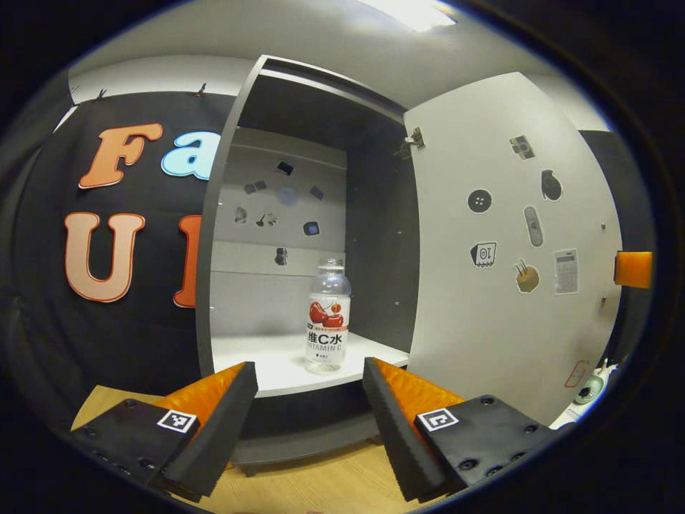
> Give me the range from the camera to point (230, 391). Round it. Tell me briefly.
About 9cm from the camera.
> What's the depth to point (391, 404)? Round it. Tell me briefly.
9cm from the camera.
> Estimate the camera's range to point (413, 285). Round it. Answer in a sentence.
Point (413, 285) sits about 42cm away.
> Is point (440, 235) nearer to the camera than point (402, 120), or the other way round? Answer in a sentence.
The closer one is point (440, 235).
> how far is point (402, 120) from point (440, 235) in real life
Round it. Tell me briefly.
About 33cm apart.
